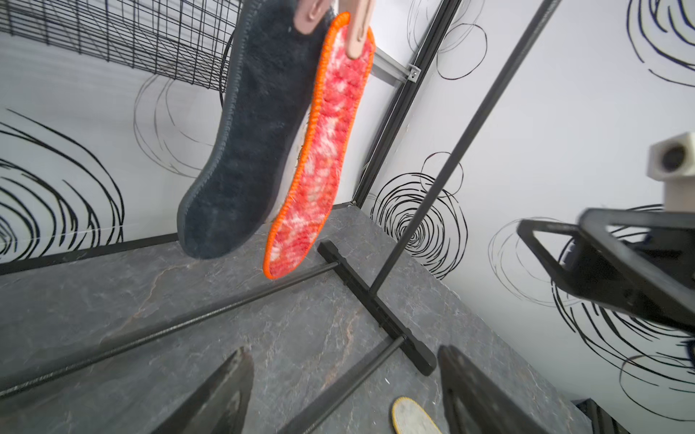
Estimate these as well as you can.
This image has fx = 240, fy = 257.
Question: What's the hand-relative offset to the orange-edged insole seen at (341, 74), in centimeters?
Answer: left by 0.2, up by 9.6, forward by 12.9

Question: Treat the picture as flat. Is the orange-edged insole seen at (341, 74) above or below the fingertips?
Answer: above

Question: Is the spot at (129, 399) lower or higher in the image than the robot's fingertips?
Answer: lower

